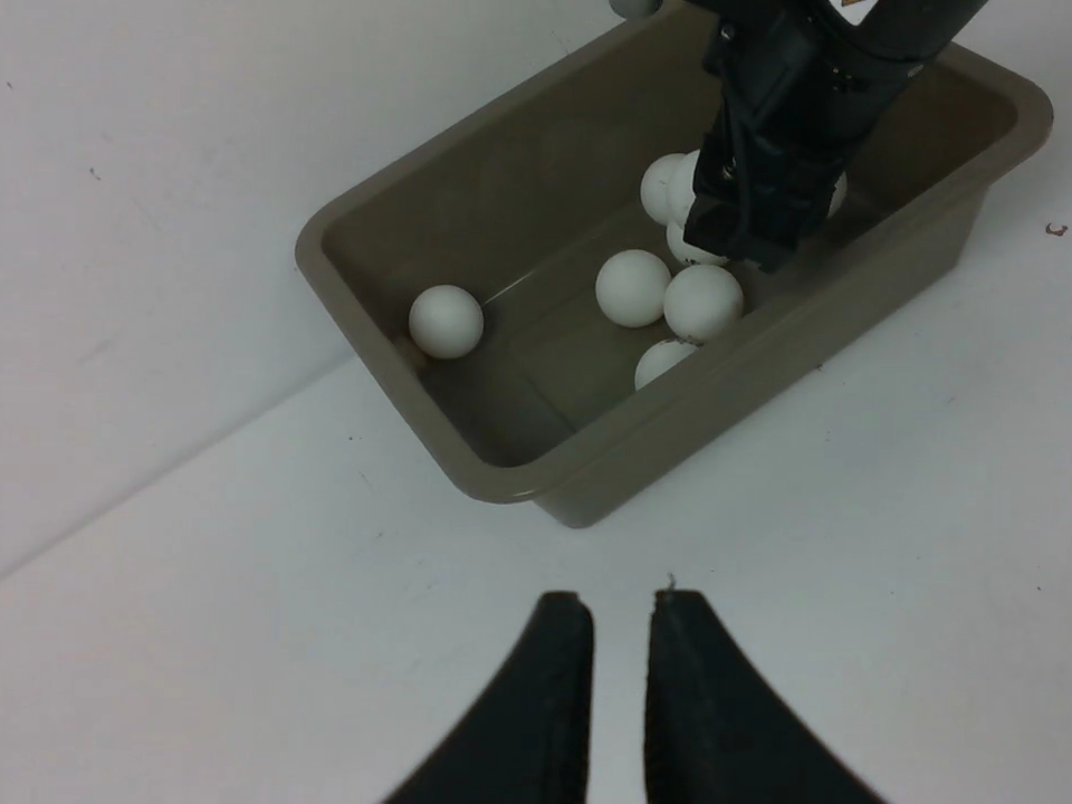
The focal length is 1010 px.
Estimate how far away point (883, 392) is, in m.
0.472
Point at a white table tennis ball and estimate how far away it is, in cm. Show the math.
Location: (446, 316)
Opposite edges: (419, 296), (472, 349)
Apparent span = √((472 - 419)² + (349 - 296)²) = 75 px
Physical span ≈ 3.9 cm
Depth = focal length · physical span / apparent span = 1010 · 3.9 / 75 = 52.5 cm
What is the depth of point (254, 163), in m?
0.482
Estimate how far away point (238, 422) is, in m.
0.564
